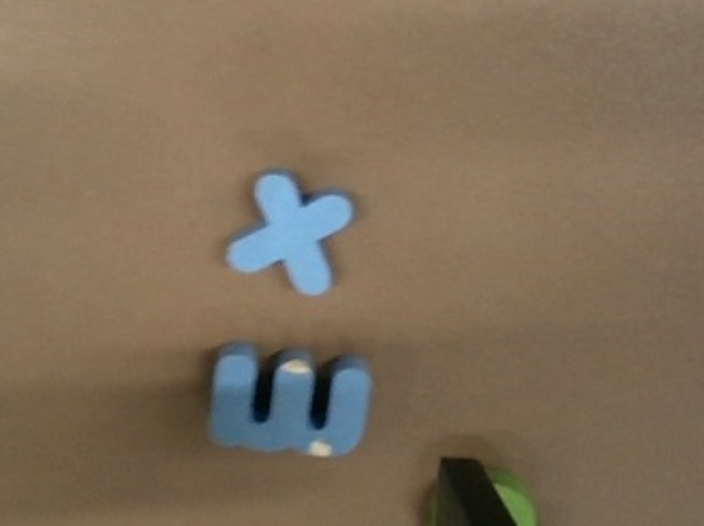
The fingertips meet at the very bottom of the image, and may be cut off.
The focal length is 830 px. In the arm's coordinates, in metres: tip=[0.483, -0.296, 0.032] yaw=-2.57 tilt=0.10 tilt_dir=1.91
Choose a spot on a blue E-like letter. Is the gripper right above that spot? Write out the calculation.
Blue E-like letter: pixel (287, 398)
Spot straight below the gripper: (203, 429)
Gap right in the image ≈ 0.020 m
Gap up in the image ≈ 0.007 m
Image right, in the arm's axes = (cos(yaw), sin(yaw)) = (cos(-2.57), sin(-2.57)) = (-0.841, -0.541)
Image up, in the arm's axes = (-sin(yaw), cos(yaw)) = (0.541, -0.841)
Move = gap right · image right + gap up · image up = 0.020 · (-0.841, -0.541) + 0.007 · (0.541, -0.841) = (-0.013, -0.017) m
Target = tip + move = (0.483, -0.296) + (-0.013, -0.017) = (0.470, -0.313) m
Length of the move = √((-0.013)² + (-0.017)²) = 0.021 m
Lined up (within 0.02 m)? 0.021 ≥ 0.02, so no
